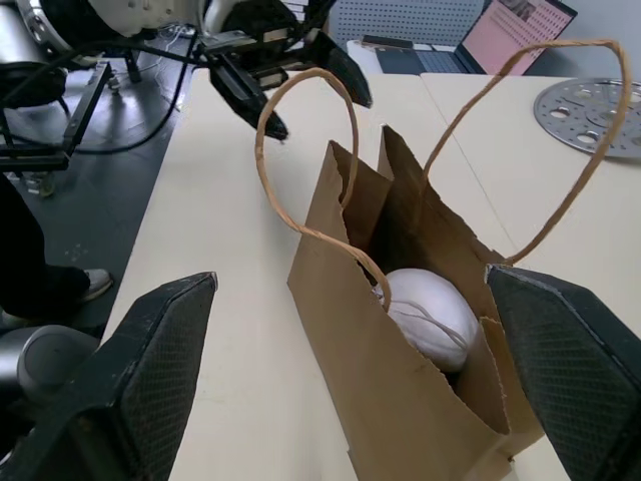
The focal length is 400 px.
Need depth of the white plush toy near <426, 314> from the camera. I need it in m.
0.219 metres

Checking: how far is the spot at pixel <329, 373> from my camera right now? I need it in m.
0.280 metres

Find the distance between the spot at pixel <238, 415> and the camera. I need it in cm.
27.5 centimetres

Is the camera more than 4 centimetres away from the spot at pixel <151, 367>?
Yep

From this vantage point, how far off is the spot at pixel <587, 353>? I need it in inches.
2.6 inches

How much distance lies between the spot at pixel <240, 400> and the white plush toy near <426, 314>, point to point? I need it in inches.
5.9 inches

